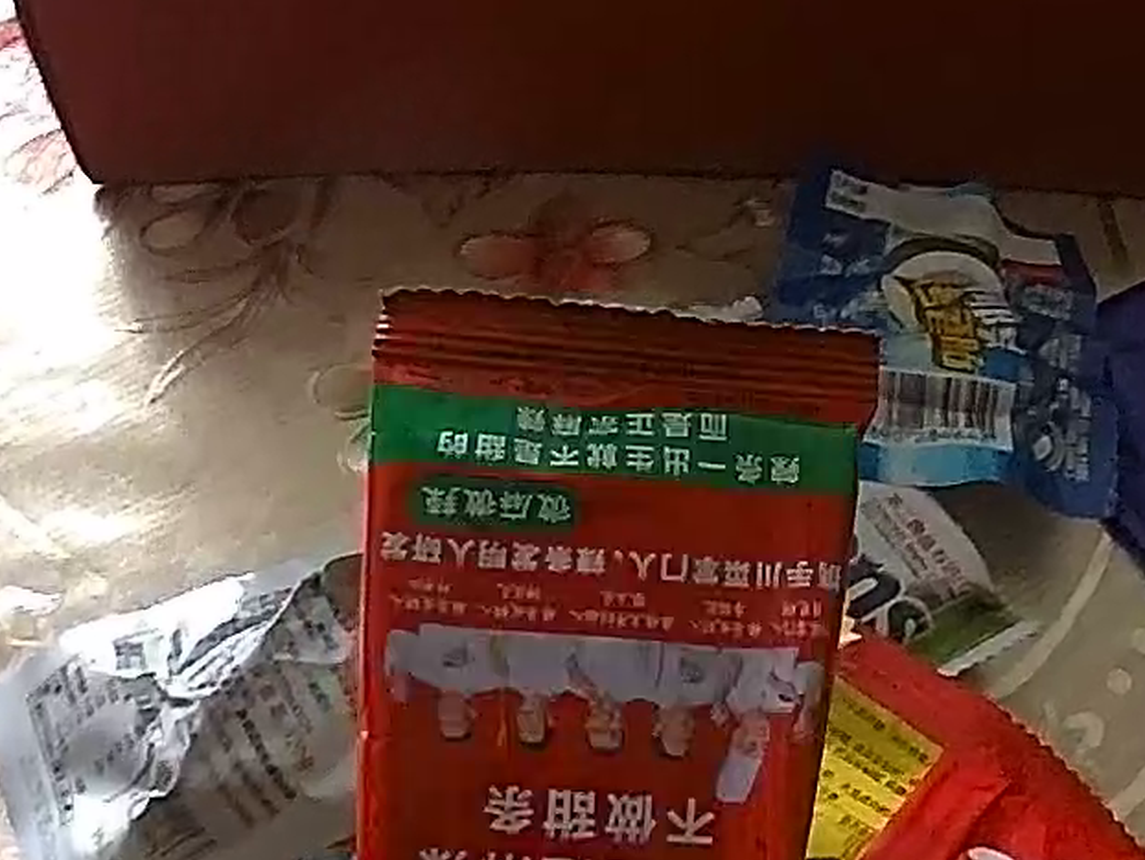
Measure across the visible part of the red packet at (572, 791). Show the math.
Actual span ≈ 4.6 cm
Edge pixels: (360, 773), (807, 811)
Span in the image = √((807 - 360)² + (811 - 773)²) = 449 px
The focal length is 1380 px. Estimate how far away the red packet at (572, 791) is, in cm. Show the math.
Distance = focal length × actual span / span in the image = 1380 × 4.6 / 449 = 14.1 cm
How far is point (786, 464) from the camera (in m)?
0.140
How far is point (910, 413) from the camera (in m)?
0.246
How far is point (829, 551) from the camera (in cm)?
14.0
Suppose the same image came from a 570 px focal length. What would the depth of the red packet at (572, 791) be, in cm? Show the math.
Distance = focal length × actual span / span in the image = 570 × 4.6 / 449 = 5.8 cm
